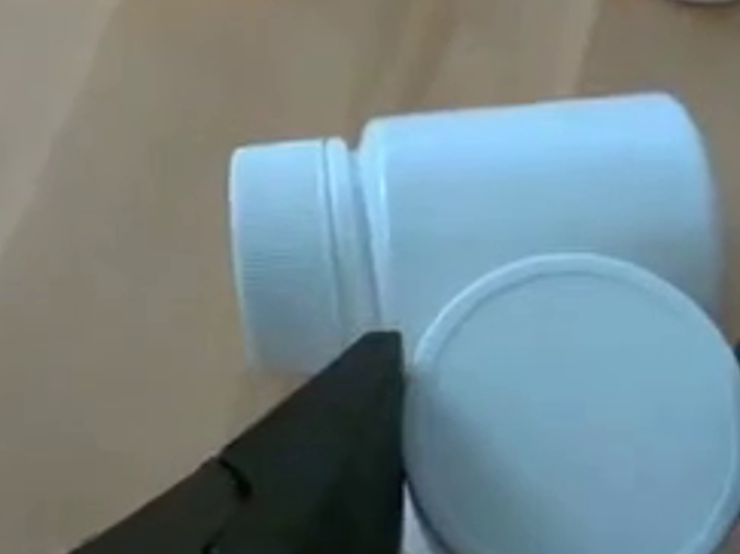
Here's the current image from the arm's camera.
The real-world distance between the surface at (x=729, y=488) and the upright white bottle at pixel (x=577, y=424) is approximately 0.6 in.
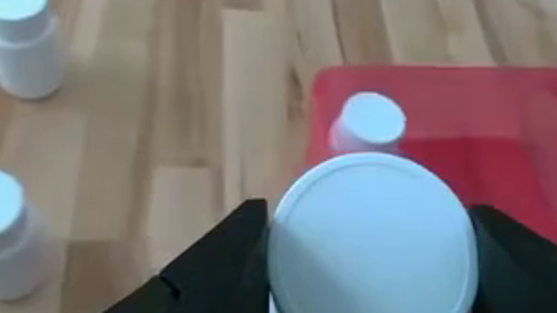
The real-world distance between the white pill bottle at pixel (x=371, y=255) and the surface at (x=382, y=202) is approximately 0.4 in.
